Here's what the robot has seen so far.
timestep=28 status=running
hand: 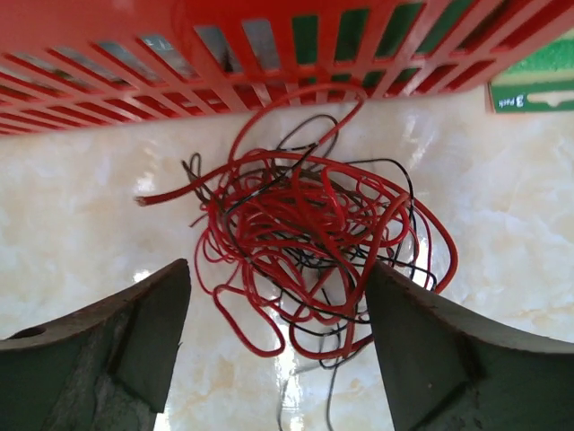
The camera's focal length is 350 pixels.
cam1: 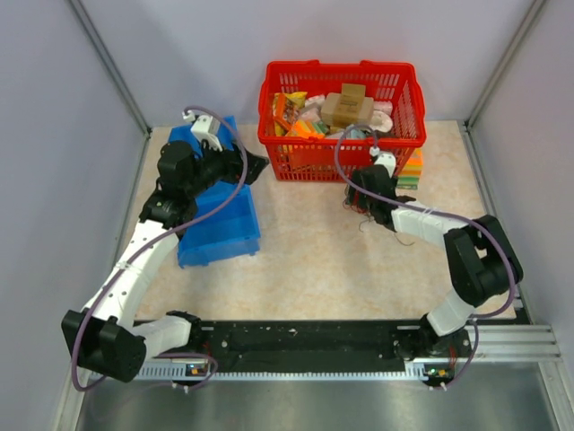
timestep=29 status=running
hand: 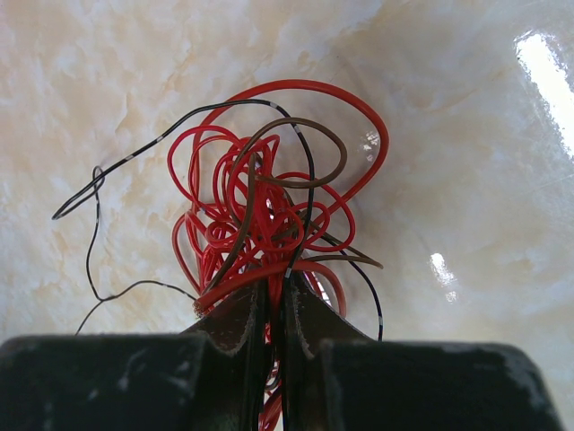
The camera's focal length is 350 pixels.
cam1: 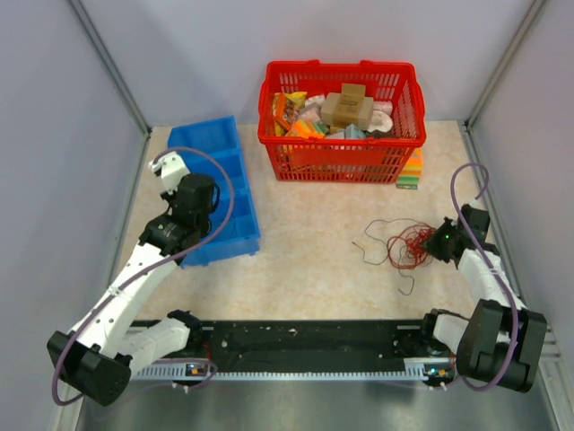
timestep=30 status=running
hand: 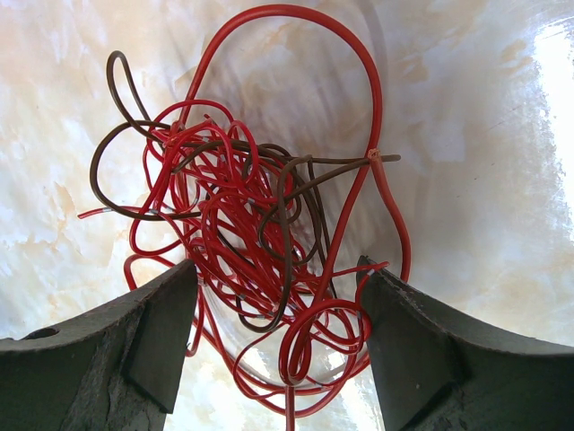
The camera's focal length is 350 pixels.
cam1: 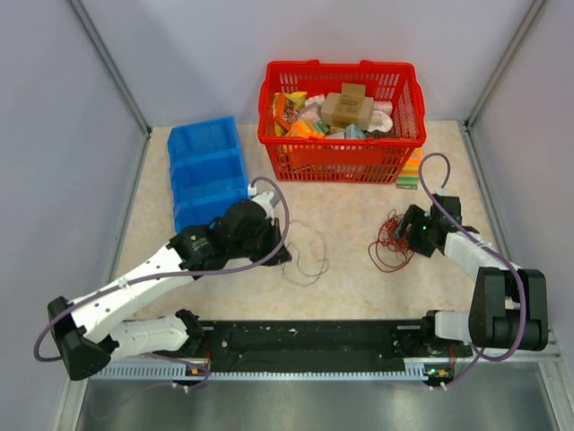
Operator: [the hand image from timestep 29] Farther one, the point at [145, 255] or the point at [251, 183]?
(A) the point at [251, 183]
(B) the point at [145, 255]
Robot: (B)
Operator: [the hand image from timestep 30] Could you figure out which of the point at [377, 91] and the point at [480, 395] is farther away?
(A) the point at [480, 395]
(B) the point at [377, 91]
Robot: (B)
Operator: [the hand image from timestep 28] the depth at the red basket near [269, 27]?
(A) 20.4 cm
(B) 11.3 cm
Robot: (B)
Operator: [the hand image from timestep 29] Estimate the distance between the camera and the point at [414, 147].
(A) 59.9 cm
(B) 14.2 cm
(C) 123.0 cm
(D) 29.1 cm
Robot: (B)
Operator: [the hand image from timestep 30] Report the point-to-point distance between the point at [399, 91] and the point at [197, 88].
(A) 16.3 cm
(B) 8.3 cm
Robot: (B)
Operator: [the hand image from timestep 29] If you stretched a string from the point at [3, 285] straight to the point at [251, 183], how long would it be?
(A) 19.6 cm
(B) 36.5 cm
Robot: (B)
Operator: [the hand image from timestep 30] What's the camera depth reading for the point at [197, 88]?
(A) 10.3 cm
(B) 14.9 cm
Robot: (B)
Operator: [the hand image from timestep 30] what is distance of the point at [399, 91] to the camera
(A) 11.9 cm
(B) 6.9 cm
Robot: (A)
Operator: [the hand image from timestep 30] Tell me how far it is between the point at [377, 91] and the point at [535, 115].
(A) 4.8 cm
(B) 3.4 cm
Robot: (A)
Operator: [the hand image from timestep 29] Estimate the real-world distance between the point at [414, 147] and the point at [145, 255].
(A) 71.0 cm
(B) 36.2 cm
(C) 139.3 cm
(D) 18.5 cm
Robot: (D)
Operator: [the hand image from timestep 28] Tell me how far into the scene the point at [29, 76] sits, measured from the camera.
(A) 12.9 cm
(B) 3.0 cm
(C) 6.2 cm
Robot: (A)
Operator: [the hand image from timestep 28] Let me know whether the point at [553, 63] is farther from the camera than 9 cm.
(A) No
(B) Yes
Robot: (B)
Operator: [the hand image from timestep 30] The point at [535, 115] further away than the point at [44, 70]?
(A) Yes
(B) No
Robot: (B)
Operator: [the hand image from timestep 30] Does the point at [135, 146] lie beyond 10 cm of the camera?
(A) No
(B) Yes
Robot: (B)
